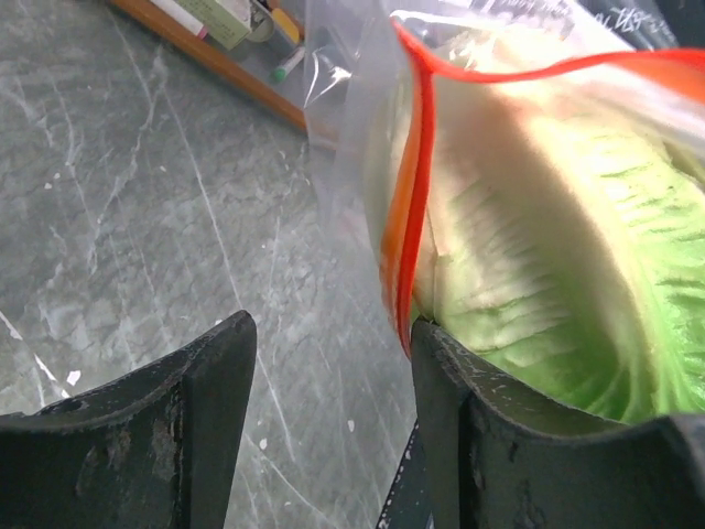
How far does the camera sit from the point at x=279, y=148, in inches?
20.2
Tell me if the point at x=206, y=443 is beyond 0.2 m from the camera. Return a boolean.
false
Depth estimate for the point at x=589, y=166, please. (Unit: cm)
12.7
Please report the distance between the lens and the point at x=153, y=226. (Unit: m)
0.347
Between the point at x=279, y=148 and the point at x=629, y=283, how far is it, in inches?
17.4
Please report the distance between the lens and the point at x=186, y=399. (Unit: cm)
8.8
